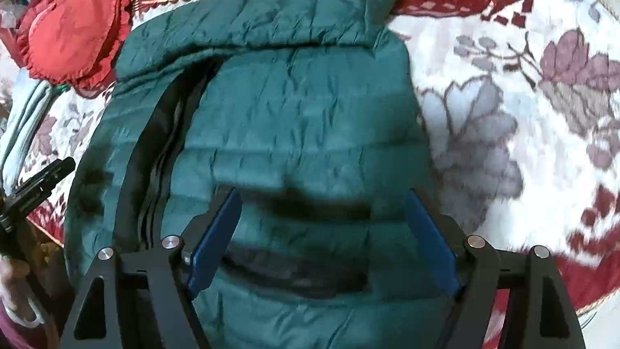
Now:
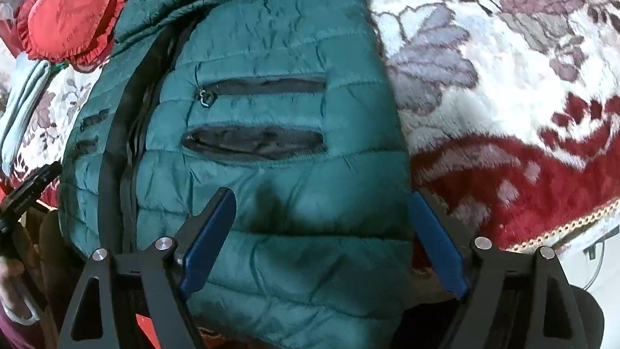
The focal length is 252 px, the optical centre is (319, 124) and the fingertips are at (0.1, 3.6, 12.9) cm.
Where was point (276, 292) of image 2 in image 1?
out of view
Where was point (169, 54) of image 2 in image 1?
[176, 124]
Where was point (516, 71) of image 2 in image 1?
[557, 166]
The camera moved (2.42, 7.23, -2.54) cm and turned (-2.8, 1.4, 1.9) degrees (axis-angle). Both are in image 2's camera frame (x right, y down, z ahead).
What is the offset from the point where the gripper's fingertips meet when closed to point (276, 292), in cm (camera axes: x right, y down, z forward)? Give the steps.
Same point in image 1: out of view, so can't triangulate
Depth by eye: about 11.8 cm
Right of the camera: about -2.4 cm
Down from the camera: about 9.5 cm
Offset = (right, down, depth) - fingertips = (-2.4, 9.5, 11.8) - (0.1, 3.6, 12.9) = (-2.5, 5.9, -1.1) cm
Would closing now pinch that exact spot? no
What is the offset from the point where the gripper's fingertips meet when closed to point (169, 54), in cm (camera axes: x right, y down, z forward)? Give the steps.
Same point in image 1: (176, 124)
Lens distortion: too large to triangulate
Depth by eye: about 24.4 cm
Right of the camera: about -17.2 cm
Down from the camera: about -8.0 cm
Offset = (right, down, depth) - fingertips = (-17.2, -8.0, 24.4) - (0.1, 3.6, 12.9) = (-17.3, -11.6, 11.5) cm
Would closing now pinch that exact spot? no
